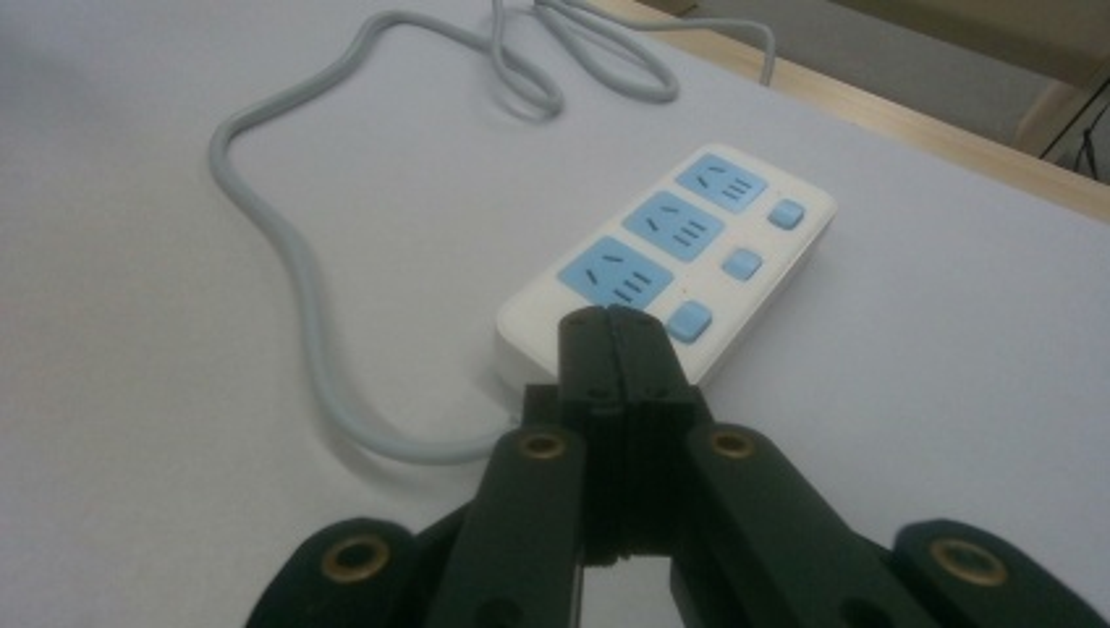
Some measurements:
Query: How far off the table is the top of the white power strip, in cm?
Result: 3.2 cm
